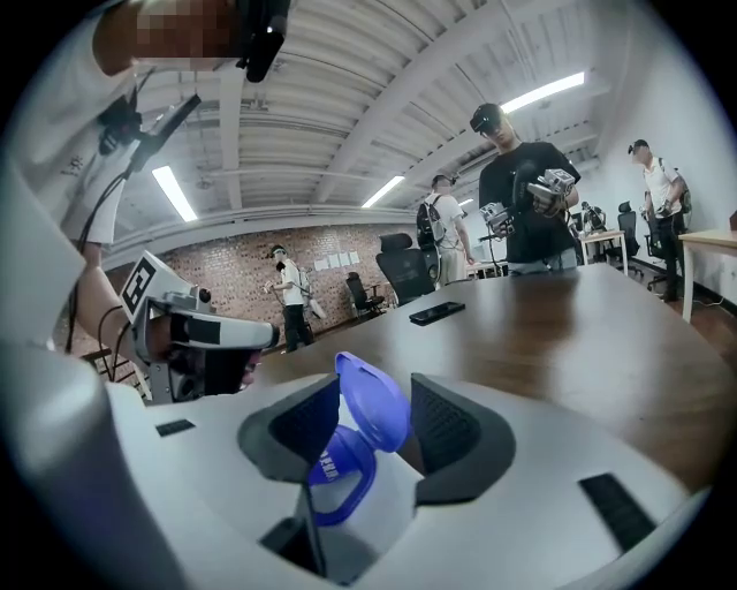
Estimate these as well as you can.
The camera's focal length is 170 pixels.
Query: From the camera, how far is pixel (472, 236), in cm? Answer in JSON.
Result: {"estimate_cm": 514}
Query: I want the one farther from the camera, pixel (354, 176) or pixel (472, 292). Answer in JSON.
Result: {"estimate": "pixel (354, 176)"}
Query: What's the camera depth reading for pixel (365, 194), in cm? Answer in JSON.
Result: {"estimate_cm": 398}
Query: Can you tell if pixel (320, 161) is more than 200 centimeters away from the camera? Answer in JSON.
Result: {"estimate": true}
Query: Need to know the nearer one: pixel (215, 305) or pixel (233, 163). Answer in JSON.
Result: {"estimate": "pixel (233, 163)"}
